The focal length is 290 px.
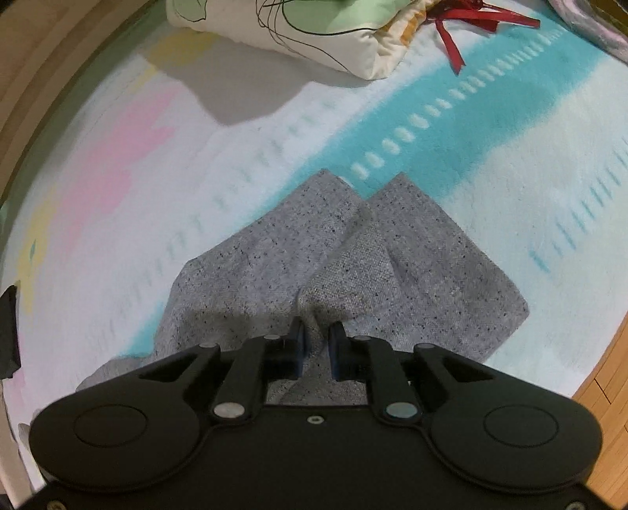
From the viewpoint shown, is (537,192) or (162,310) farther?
(162,310)

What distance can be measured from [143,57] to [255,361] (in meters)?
0.82

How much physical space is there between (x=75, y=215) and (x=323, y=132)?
1.624 feet

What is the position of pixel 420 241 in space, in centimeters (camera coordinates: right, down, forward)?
(6.8, -1.4, 18.2)

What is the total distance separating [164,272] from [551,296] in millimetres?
337

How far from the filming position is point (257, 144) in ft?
0.90

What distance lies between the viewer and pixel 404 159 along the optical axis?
0.682ft

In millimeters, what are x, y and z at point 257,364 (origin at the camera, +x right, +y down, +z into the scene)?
(-17, 29, 81)

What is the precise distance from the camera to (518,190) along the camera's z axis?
170 mm

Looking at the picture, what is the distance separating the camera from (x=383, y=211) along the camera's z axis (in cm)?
19.5

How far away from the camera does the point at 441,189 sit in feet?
0.63

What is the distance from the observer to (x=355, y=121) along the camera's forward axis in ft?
0.77

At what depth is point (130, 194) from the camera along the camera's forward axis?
13.59 inches

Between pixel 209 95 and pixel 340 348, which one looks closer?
pixel 340 348

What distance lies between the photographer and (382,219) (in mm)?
193

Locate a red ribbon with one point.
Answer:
[473,19]

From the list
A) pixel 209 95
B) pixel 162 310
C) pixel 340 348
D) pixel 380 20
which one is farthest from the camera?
pixel 209 95

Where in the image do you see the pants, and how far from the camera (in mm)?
(412,255), 179 mm

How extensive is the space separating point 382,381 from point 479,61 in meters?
0.30
